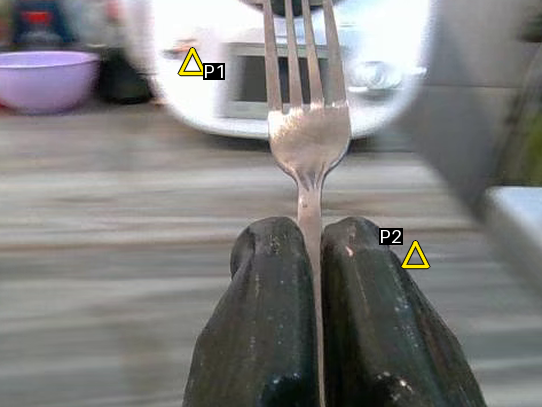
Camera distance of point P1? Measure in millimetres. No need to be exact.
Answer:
479 millimetres.
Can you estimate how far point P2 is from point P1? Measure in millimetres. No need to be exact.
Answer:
308 millimetres.
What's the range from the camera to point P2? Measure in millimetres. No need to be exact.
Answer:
296 millimetres.
